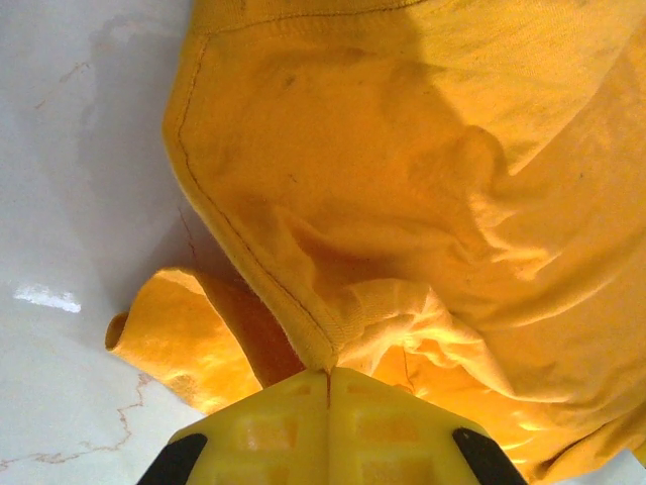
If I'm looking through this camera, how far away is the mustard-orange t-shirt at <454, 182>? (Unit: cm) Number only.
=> 21
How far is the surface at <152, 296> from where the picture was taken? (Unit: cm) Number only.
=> 17
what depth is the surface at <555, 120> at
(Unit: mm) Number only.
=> 195
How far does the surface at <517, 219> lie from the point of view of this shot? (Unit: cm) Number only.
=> 23
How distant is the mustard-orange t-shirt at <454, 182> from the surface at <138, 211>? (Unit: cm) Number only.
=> 16
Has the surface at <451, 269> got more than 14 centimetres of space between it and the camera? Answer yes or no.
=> Yes.
